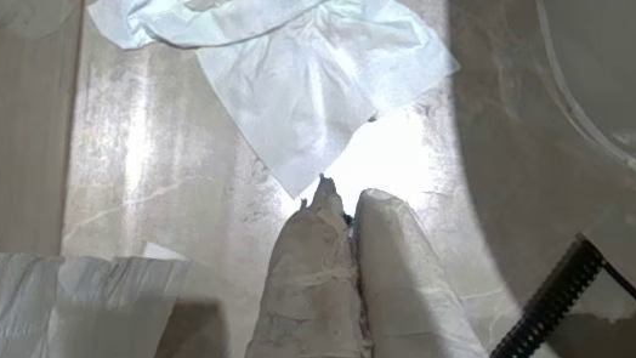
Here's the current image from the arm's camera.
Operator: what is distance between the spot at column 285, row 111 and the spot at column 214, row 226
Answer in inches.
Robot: about 4.0 in
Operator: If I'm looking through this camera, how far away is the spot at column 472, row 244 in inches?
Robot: about 24.0 in
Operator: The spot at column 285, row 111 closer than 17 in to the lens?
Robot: no
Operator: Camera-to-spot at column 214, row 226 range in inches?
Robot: about 23.3 in
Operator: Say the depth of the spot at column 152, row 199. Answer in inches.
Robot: about 23.3 in
